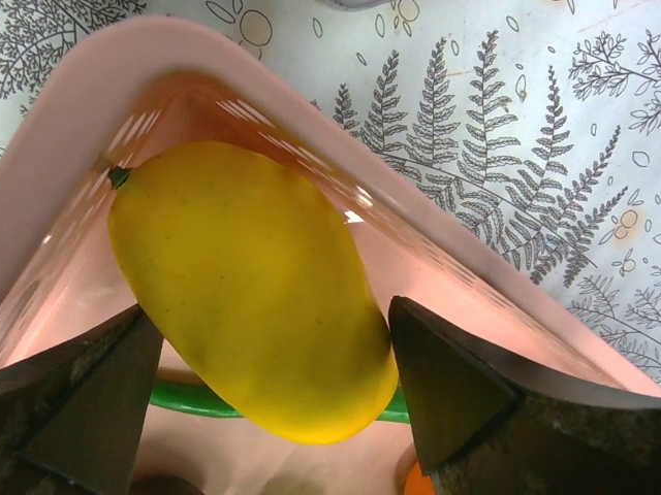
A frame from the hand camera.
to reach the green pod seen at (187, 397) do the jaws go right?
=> no
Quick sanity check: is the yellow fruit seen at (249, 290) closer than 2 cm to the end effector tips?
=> no
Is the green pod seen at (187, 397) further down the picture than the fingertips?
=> yes
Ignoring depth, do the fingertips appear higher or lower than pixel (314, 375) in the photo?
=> higher
